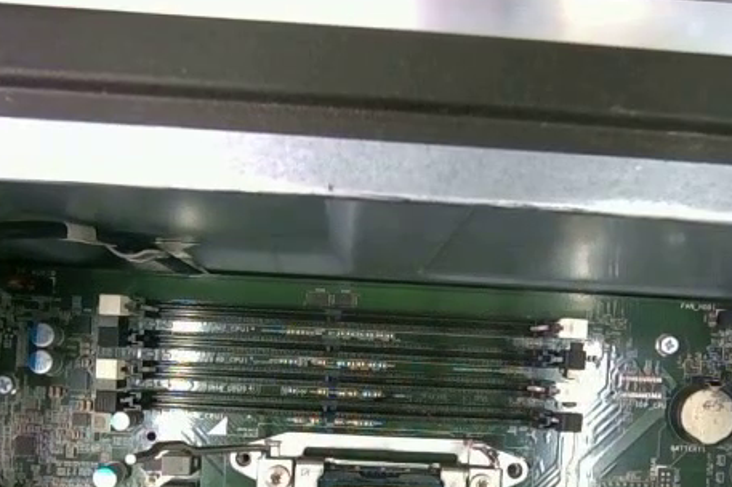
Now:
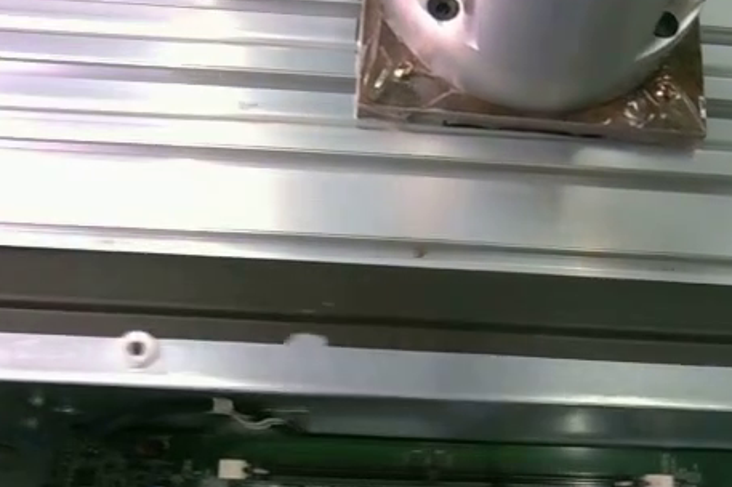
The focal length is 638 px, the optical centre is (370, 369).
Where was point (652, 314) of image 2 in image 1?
moved
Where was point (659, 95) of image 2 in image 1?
out of view
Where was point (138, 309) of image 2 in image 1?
moved
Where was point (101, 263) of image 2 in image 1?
moved
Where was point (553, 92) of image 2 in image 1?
out of view
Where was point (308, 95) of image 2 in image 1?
out of view
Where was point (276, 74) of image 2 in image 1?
out of view
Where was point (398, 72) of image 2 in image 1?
out of view
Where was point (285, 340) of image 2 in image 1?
out of view
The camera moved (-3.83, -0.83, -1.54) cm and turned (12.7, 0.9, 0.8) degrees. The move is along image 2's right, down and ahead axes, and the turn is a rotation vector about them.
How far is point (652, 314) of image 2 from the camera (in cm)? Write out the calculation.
Same point in image 1: it moved, so can't triangulate
Estimated depth ≈ 9.0 cm
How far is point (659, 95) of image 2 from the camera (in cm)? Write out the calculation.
Same point in image 1: out of view, so can't triangulate
Estimated depth ≈ 28.9 cm
